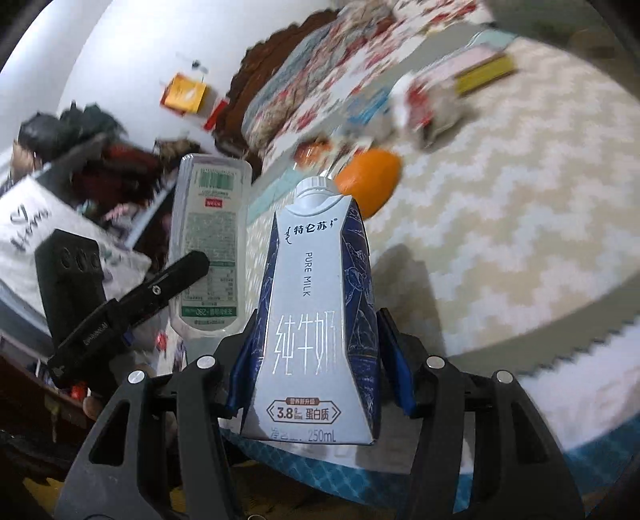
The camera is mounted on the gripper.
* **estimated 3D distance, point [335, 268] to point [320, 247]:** 0.5 in
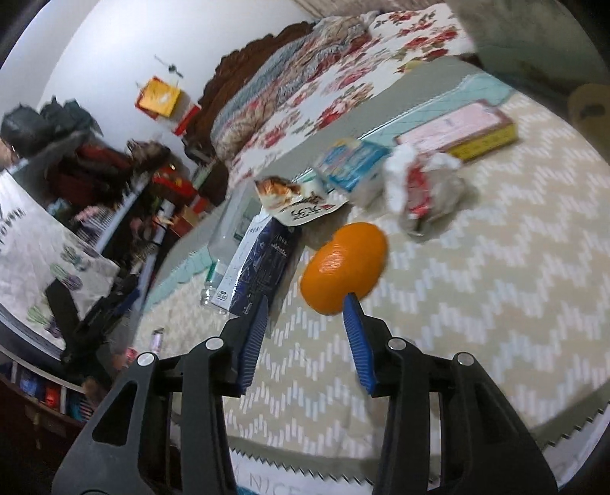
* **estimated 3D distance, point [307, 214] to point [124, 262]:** 61.8 in
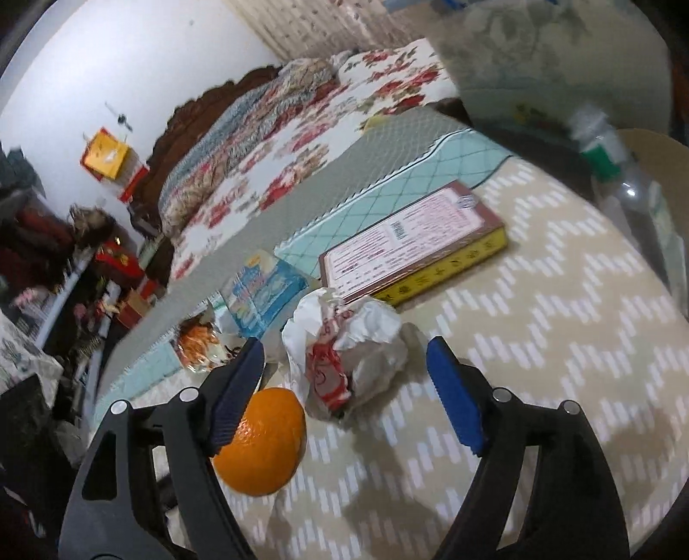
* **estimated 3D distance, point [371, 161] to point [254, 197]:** 19.6 in
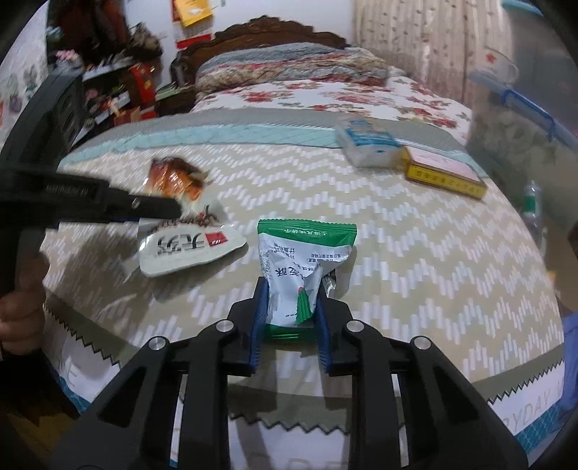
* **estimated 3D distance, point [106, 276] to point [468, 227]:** 13.6 in
